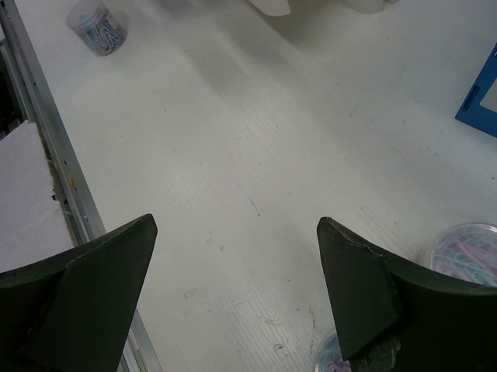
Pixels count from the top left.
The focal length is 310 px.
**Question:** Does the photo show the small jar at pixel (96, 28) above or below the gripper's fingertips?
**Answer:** Above.

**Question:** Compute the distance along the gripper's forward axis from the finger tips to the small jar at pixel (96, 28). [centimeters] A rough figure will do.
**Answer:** Approximately 35 centimeters.

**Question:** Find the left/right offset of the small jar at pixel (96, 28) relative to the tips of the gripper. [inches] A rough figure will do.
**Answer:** Left by 8 inches.

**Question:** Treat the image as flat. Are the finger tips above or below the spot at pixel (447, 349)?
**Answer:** Above.

